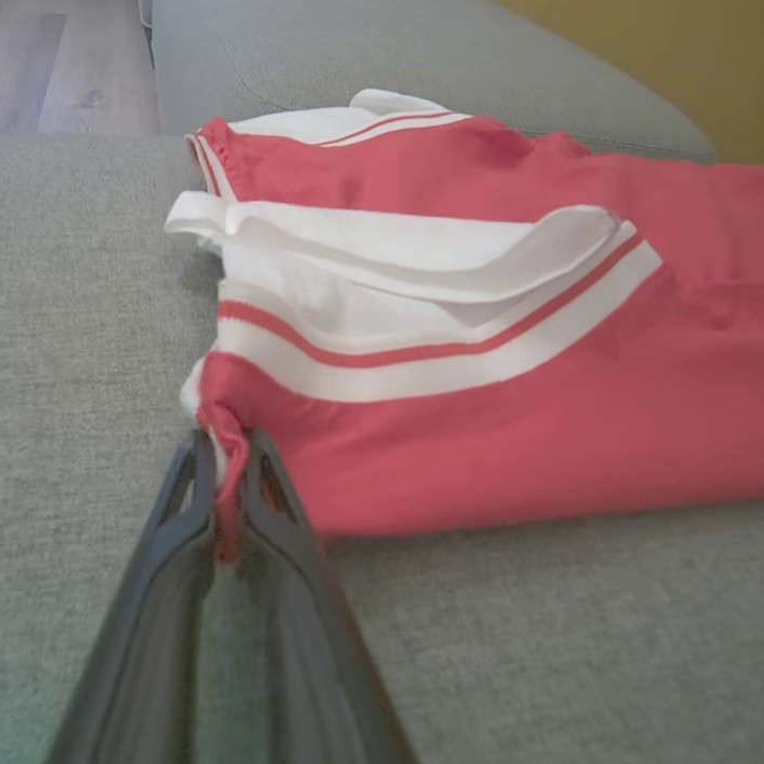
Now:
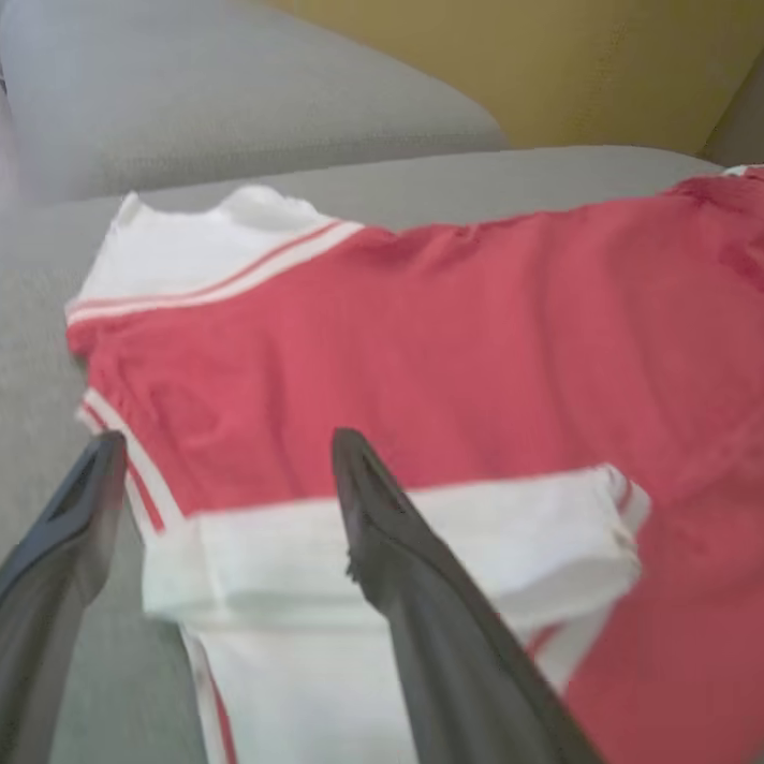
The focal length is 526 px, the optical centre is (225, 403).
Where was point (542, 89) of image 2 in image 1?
out of view
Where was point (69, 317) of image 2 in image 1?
moved
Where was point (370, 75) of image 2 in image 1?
[575, 66]
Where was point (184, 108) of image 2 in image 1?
[365, 64]
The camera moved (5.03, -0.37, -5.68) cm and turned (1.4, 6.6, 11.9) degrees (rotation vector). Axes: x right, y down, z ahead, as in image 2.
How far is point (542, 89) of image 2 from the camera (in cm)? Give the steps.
Match in image 1: out of view, so can't triangulate
Estimated depth ≈ 64.0 cm
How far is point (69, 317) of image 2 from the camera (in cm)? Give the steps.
Match in image 1: it moved, so can't triangulate
Estimated depth ≈ 22.5 cm
